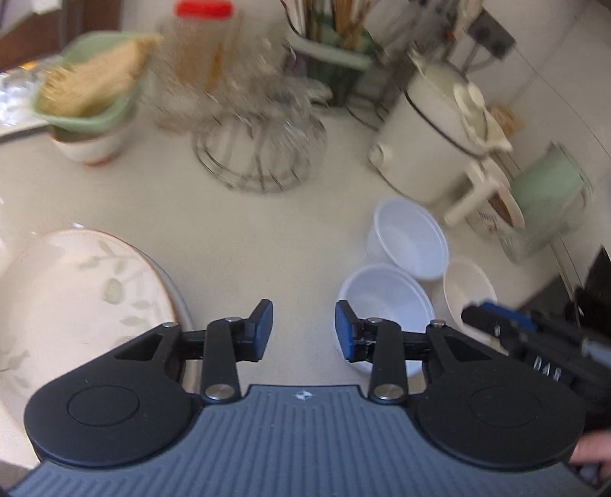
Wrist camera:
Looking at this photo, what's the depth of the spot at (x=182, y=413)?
4.9 centimetres.

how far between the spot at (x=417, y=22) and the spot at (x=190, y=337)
60.2 centimetres.

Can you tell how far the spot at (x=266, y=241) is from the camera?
30.9 centimetres.

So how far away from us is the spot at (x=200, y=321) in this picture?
23.8 centimetres.

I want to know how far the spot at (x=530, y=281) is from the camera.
49.1 centimetres.

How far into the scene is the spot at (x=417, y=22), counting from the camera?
39.6 centimetres.

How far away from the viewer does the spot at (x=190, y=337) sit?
9.1 centimetres.

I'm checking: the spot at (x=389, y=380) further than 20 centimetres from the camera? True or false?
False.

